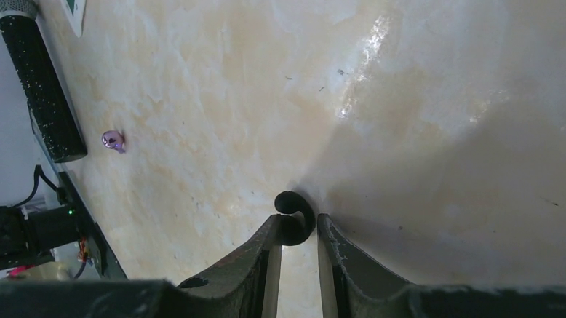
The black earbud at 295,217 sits 15.5 cm from the camera.
